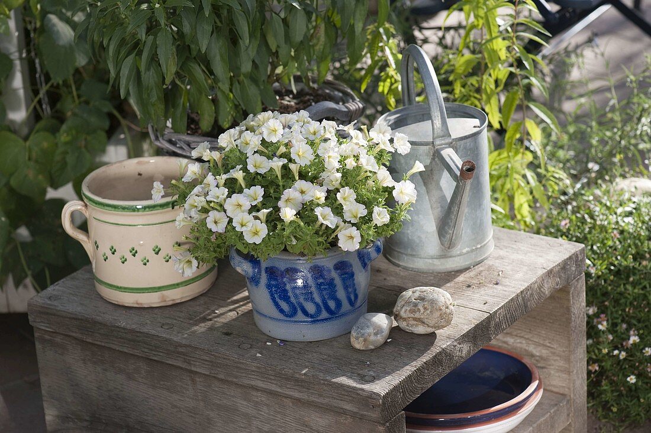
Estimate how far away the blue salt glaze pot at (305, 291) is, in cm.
274.2
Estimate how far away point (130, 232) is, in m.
2.874
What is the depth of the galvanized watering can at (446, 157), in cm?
290.3
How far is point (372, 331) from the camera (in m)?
2.730
